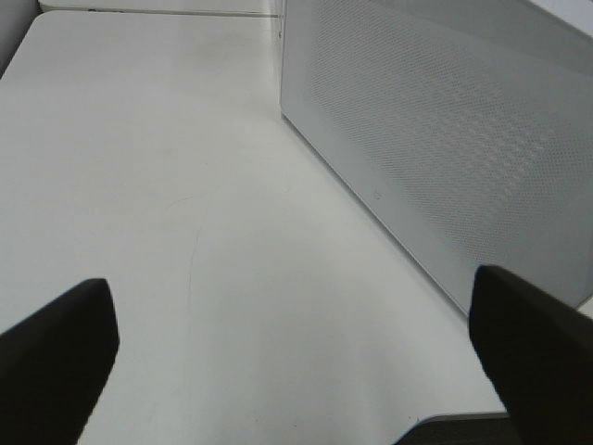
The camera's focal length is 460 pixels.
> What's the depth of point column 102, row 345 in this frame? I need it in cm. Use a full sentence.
The z-distance from the camera to point column 102, row 345 is 11.3 centimetres.
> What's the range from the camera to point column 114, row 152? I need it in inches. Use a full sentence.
From the viewpoint of this photo, point column 114, row 152 is 19.9 inches away.
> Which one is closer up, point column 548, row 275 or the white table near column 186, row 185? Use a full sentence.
In this photo, of point column 548, row 275 and the white table near column 186, row 185, the one closer to the camera is point column 548, row 275.
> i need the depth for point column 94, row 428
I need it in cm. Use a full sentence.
The camera is separated from point column 94, row 428 by 32.1 centimetres.
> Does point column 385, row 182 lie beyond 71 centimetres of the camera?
no
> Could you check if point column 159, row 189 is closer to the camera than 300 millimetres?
no
